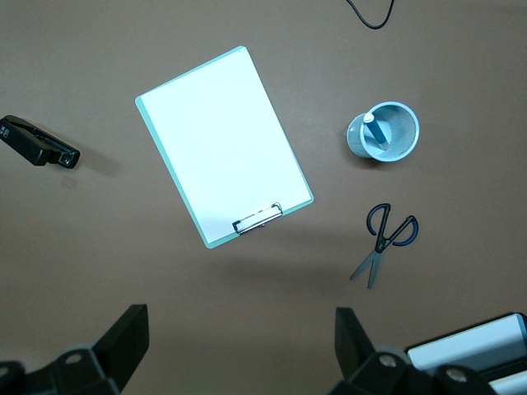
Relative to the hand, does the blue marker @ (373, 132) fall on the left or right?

Right

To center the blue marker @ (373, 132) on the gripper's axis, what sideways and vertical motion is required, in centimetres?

Right by 19.3 cm, up by 12.6 cm

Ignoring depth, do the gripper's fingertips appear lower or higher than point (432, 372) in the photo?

Higher

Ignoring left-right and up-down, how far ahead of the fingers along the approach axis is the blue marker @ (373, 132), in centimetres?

Around 37.7 cm

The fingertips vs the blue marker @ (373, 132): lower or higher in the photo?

Lower

